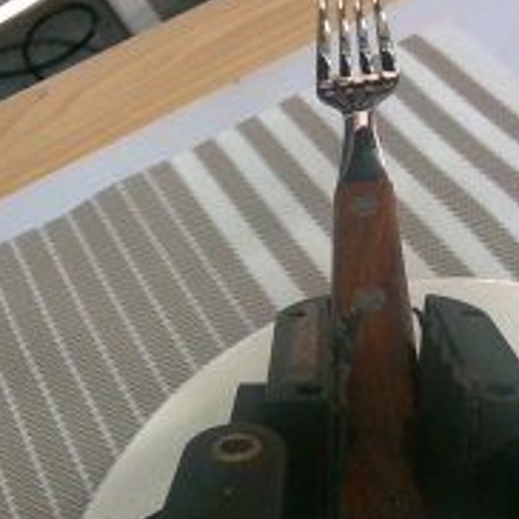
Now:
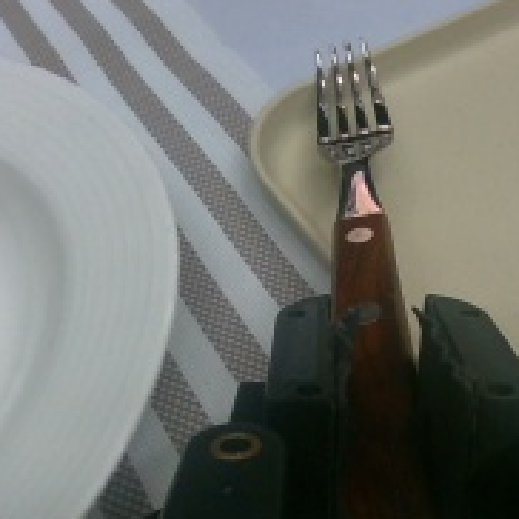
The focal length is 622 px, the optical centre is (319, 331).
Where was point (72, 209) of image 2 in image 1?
out of view
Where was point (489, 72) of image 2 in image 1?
out of view
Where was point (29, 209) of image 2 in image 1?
out of view
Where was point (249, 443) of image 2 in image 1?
on the gripper
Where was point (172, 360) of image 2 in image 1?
out of view
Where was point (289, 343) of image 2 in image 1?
on the gripper
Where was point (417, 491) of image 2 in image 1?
on the gripper
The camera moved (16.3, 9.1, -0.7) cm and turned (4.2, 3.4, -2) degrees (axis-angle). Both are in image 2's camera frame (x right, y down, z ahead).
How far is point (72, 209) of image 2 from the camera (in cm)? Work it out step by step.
In image 1: out of view, so can't triangulate
Depth: about 16.8 cm
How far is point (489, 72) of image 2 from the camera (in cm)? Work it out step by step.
In image 1: out of view, so can't triangulate
Depth: about 23.3 cm
